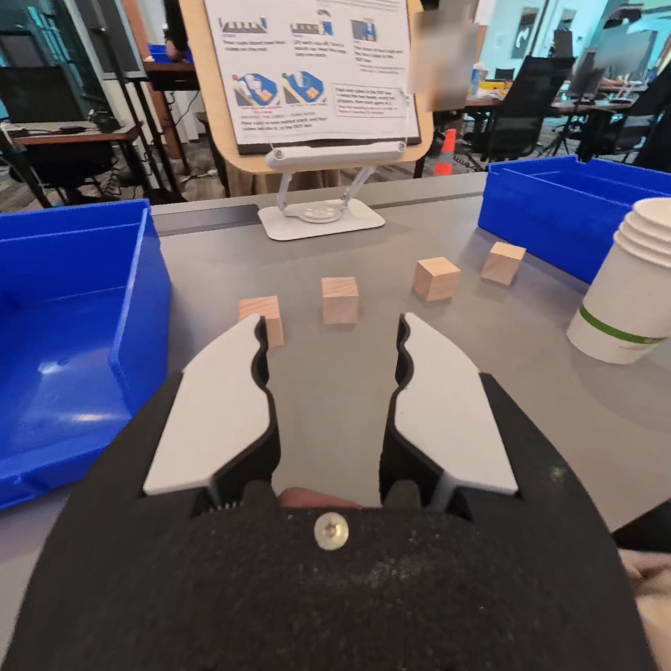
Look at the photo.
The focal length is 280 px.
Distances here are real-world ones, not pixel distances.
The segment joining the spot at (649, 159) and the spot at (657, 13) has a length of 558.6 cm.
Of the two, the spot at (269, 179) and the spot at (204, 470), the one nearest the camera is the spot at (204, 470).
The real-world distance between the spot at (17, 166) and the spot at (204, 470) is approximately 137.6 cm.
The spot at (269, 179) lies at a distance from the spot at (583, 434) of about 158.1 cm.
